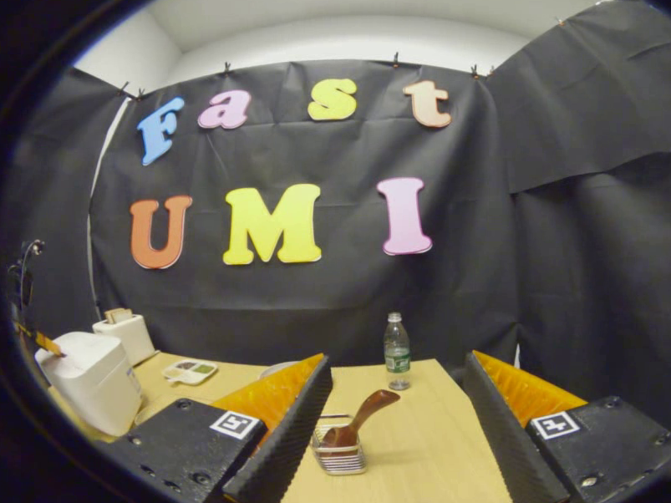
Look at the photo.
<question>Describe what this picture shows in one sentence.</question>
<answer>A two-fingered gripper faces a light wooden table with a brown spoon resting in a small wire rack, a bottle and white containers, in front of a black curtain with colorful letters.</answer>
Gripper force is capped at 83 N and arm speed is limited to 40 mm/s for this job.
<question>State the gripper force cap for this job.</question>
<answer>83 N</answer>
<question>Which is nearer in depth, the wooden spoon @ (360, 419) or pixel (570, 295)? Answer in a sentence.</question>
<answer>The nearer one is the wooden spoon @ (360, 419).</answer>
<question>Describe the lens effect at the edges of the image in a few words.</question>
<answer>Fisheye distortion with dark corners</answer>
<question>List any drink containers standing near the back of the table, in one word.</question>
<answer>Bottle</answer>
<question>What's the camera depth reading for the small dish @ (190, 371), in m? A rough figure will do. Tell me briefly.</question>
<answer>Somewhere near 0.67 m.</answer>
